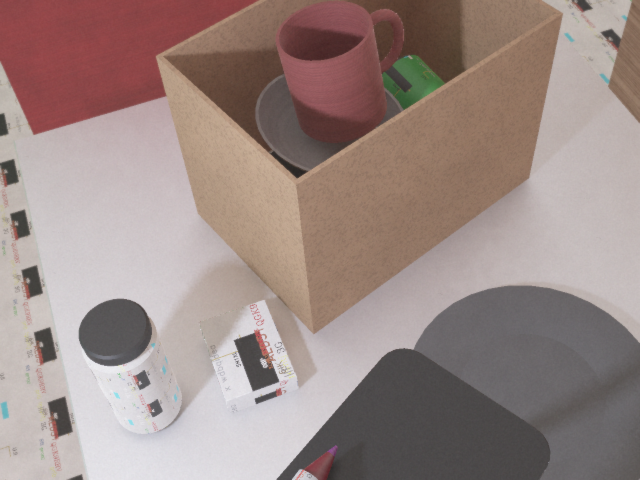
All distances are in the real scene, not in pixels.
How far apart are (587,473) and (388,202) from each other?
28.5cm

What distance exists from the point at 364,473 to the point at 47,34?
3.112ft

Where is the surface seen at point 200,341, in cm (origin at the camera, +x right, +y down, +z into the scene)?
(-11.5, 9.8, 83.7)

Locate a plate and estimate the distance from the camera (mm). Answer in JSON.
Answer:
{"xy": [549, 373], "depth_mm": 791}

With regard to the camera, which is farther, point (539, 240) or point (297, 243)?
point (539, 240)

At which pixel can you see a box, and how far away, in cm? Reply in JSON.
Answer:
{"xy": [248, 356], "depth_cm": 79.4}

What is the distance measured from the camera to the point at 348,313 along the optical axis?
84.7cm

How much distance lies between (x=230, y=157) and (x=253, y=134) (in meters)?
0.163

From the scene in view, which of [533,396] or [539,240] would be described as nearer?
[533,396]

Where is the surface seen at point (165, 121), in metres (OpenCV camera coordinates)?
(-0.182, -0.140, 1.023)

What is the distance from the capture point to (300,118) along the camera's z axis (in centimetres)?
79.7

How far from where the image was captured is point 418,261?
2.888 feet

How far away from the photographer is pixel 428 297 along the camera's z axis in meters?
0.853

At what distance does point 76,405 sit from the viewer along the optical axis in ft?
2.634

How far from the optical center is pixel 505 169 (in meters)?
0.886

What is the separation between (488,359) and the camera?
80.3 centimetres

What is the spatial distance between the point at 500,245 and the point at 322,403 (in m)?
0.251

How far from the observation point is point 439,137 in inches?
29.82
